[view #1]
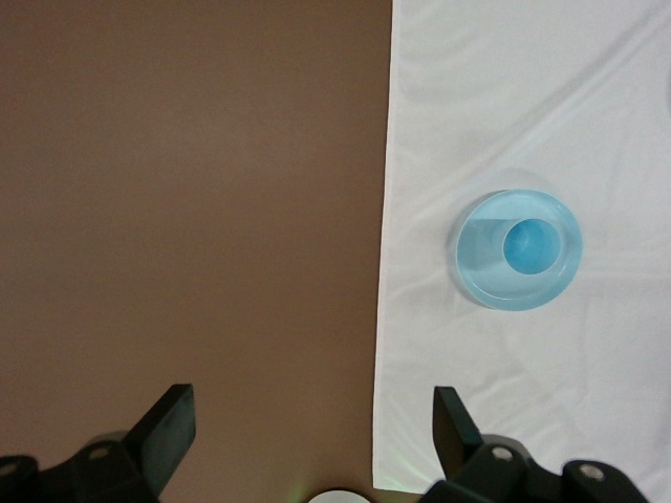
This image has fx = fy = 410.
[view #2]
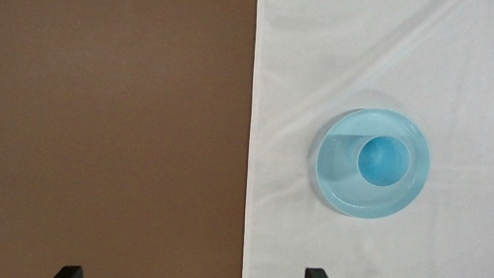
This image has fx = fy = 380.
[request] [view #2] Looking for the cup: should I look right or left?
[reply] Right
